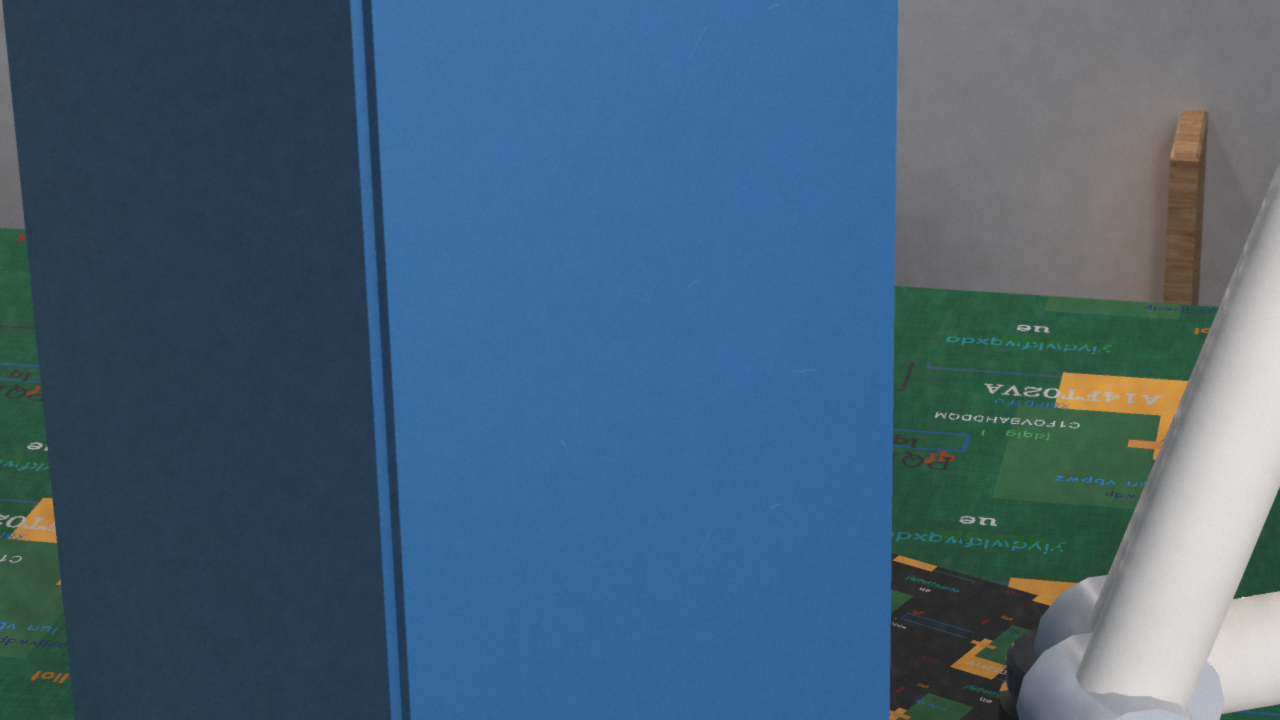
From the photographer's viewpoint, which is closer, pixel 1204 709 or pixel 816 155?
pixel 816 155

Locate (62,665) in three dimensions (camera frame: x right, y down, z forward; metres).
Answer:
(-0.270, 0.143, 1.548)

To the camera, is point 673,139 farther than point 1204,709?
No

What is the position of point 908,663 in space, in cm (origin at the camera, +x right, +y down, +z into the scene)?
(12.1, 13.7, 149.0)

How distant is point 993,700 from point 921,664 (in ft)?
0.146

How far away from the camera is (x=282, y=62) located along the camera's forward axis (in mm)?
1008

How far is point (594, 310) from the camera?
999mm

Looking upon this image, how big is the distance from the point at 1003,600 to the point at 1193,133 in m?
2.386

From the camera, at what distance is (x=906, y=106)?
3.867 metres

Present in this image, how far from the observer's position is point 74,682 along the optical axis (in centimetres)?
146.7

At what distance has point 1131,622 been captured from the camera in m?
1.191

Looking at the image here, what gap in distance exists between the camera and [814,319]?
1.034 metres

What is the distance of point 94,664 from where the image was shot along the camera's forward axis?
4.663ft

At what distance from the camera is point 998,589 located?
155.4cm

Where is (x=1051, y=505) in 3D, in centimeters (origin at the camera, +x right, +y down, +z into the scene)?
(20.9, 7.4, 168.2)

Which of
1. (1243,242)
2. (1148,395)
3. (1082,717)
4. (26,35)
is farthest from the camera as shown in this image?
(1243,242)

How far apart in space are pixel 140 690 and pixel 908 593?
38.8cm

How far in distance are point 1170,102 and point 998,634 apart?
248.5cm

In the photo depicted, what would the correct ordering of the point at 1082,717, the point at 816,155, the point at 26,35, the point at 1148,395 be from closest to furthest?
1. the point at 816,155
2. the point at 1082,717
3. the point at 26,35
4. the point at 1148,395

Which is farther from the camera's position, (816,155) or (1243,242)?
(1243,242)

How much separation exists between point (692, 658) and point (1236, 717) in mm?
494

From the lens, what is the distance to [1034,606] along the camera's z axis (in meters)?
1.538

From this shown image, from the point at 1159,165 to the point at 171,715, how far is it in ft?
9.139
